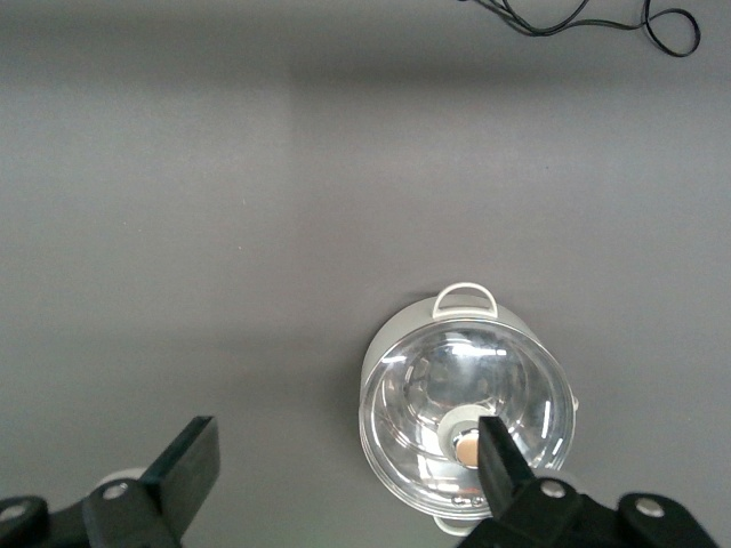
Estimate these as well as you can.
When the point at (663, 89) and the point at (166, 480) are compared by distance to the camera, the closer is the point at (166, 480).
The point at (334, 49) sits 565 mm from the camera.
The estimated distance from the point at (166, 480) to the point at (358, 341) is 508 mm.
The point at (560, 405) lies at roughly 511 mm from the camera.
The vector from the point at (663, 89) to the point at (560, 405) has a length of 420 mm.
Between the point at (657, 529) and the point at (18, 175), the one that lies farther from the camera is the point at (18, 175).
